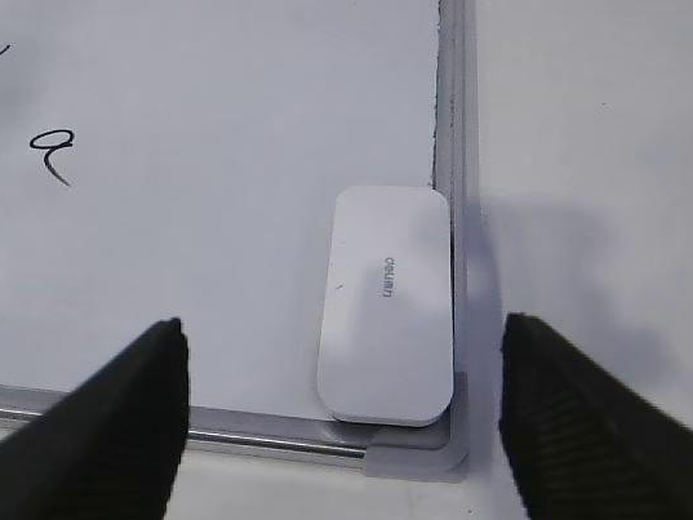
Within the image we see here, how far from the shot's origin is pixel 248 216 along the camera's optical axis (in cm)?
37.4

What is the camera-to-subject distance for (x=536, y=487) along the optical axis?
0.346 ft

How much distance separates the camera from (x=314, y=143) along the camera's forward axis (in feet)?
1.328

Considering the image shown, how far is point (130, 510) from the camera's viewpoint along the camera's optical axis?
3.66 inches

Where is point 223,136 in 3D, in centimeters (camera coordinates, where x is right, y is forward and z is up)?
(-8.0, 40.8, 8.1)

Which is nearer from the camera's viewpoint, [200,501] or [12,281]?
[200,501]

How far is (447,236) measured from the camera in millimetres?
329

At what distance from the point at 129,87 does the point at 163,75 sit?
0.024 meters

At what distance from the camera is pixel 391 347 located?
295 mm

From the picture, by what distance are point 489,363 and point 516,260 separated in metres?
0.068

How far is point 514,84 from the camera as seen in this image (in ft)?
1.469

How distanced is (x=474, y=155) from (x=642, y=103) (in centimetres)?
13.1

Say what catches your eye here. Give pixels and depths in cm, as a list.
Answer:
- eraser (387, 306): 30.5 cm

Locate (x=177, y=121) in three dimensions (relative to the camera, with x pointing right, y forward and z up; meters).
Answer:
(-0.112, 0.415, 0.091)

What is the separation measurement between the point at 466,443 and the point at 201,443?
123mm

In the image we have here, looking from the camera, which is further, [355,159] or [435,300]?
[355,159]

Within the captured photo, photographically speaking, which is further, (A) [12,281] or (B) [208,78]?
(B) [208,78]

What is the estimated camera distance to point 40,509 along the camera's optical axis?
6.6 cm
